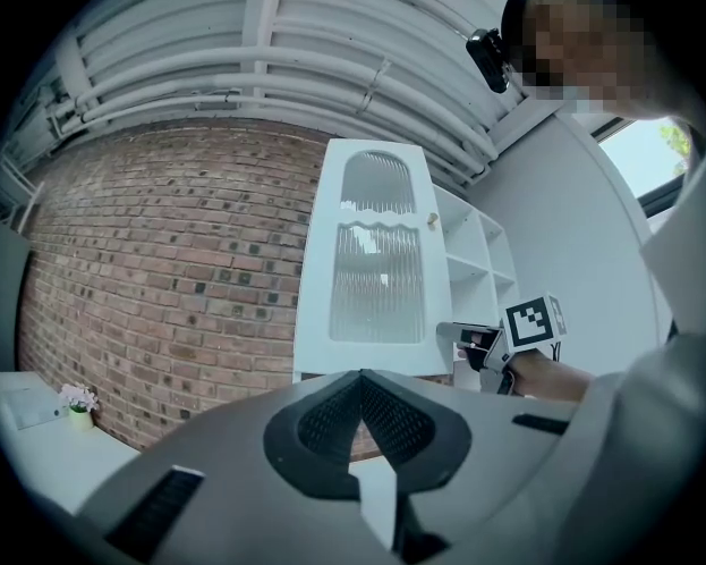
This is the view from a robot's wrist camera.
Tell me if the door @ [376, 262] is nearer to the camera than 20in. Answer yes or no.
Yes.
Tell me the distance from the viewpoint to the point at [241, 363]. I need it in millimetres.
Estimated at 490mm.
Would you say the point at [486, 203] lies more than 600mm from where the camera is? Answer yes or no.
Yes.
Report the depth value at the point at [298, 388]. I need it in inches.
It's about 3.2in away.
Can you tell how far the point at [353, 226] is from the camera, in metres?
I'd say 0.364m.
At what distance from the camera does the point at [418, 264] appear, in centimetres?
Close to 34.4cm.
